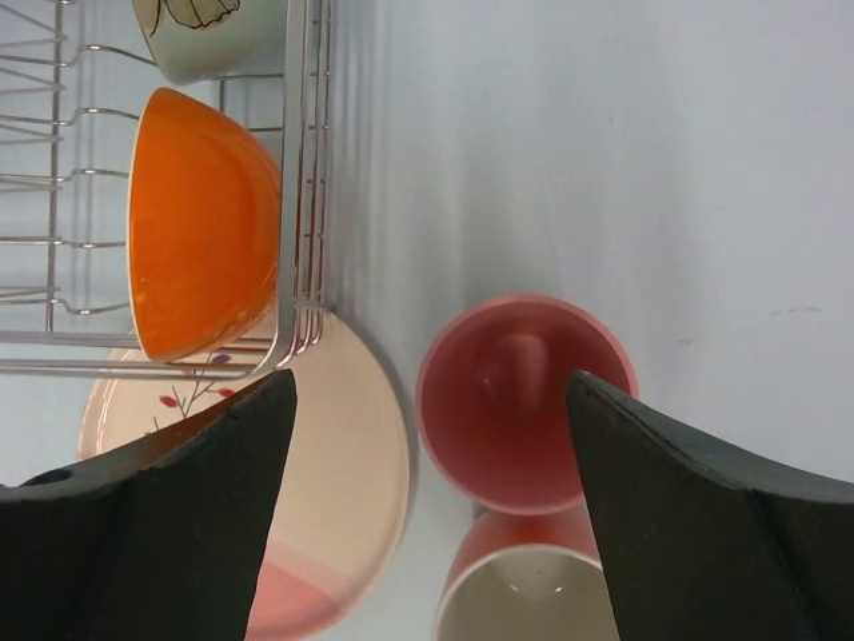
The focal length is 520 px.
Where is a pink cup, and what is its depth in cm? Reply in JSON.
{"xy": [497, 373], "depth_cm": 28.5}
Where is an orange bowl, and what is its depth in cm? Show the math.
Position in the image: (206, 183)
Edges: (199, 351), (207, 106)
Span in pixels = √((207 - 199)² + (351 - 106)²) = 245 px
Actual span ≈ 9.7 cm
Depth = focal length × actual span / span in pixels = 520 × 9.7 / 245 = 20.6 cm
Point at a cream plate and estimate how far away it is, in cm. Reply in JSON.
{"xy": [336, 530], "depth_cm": 29.9}
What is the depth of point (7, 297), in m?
0.34
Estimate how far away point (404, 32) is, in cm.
29.8
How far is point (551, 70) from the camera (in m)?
0.28
